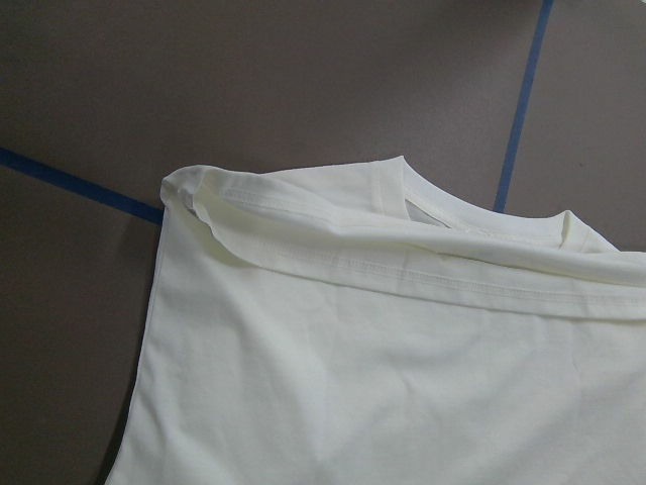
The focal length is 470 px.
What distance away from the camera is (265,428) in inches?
11.83

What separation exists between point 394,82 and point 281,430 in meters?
0.276

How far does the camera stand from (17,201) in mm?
283

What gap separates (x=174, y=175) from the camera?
308 millimetres

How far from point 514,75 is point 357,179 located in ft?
0.633

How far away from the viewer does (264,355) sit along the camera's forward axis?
0.307m

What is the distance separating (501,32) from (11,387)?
0.463m

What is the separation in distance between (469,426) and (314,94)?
10.73 inches

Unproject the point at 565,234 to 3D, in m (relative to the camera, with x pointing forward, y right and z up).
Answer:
(0.401, 0.207, 0.009)

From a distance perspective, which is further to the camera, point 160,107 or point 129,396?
point 160,107

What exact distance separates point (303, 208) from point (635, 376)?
319mm

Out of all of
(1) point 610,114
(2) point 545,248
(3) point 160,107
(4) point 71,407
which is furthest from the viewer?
(1) point 610,114

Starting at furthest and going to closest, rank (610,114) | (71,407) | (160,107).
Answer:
(610,114), (160,107), (71,407)

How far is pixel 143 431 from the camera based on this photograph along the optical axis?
0.926 feet

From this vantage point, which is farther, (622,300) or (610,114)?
(610,114)

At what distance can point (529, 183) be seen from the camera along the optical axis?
0.407 meters

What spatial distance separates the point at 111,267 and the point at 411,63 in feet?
0.916

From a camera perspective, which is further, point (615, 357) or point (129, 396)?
point (615, 357)

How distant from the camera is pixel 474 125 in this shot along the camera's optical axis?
1.307 feet

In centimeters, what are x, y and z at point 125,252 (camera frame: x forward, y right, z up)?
(29.6, -12.5, -0.4)

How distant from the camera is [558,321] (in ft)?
1.255

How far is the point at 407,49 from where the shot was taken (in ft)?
1.277

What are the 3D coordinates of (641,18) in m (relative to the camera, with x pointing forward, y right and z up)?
(0.487, 0.333, 0.237)
